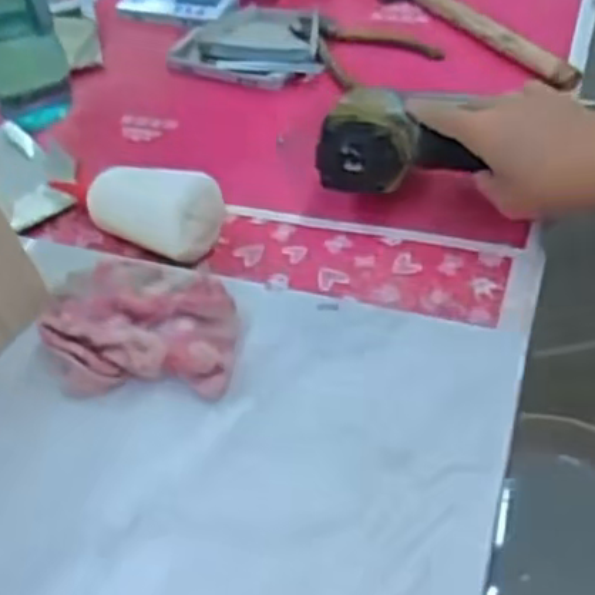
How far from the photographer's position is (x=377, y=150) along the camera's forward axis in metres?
0.585

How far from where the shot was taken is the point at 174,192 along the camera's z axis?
1.995 ft

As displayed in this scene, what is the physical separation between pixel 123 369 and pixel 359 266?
187 millimetres

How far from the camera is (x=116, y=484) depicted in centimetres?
48.8

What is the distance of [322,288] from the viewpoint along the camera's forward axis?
60.1cm

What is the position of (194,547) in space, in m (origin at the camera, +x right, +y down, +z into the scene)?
(-0.055, 0.133, 0.457)

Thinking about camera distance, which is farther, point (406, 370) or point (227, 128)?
point (227, 128)

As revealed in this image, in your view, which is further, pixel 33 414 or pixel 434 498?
pixel 33 414

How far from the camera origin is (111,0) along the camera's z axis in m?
0.905

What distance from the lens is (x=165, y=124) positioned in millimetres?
761

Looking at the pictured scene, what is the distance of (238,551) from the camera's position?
455mm

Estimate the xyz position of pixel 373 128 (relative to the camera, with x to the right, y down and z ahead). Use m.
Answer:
(0.052, -0.116, 0.593)

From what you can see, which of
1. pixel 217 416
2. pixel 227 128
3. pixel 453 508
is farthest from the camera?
pixel 227 128

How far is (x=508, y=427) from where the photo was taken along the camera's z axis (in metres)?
0.492

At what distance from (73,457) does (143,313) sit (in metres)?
0.100

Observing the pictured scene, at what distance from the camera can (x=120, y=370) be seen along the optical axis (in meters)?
0.520

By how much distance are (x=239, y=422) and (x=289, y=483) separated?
4.9 cm

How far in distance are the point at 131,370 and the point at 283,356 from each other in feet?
0.313

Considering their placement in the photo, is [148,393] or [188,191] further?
[188,191]

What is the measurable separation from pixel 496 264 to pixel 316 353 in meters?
0.149

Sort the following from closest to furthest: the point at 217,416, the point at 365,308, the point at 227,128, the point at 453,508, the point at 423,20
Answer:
1. the point at 453,508
2. the point at 217,416
3. the point at 365,308
4. the point at 227,128
5. the point at 423,20

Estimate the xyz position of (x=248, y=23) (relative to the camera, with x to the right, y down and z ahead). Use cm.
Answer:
(-4.9, -27.6, 85.1)

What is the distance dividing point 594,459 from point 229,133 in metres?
0.468
